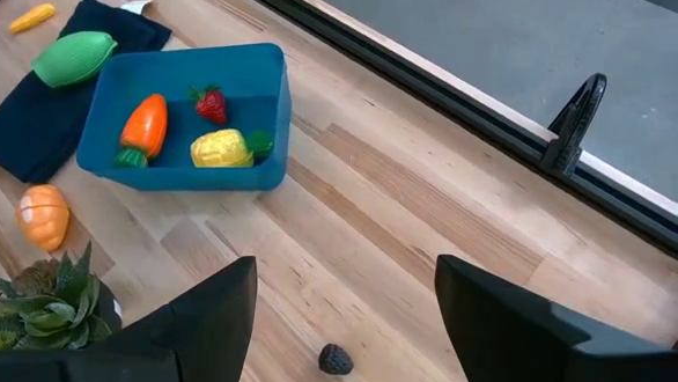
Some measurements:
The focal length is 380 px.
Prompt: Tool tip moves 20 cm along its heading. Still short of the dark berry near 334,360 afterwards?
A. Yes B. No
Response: B. No

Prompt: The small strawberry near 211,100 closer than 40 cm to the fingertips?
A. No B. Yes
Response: B. Yes

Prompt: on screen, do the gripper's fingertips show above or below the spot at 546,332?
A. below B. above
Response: B. above

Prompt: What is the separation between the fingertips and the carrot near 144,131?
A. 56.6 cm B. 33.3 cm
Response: B. 33.3 cm

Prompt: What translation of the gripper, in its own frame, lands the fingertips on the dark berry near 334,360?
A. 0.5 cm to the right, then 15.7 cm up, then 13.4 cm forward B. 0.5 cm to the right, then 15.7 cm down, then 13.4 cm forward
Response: B. 0.5 cm to the right, then 15.7 cm down, then 13.4 cm forward

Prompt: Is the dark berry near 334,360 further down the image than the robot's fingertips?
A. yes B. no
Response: A. yes

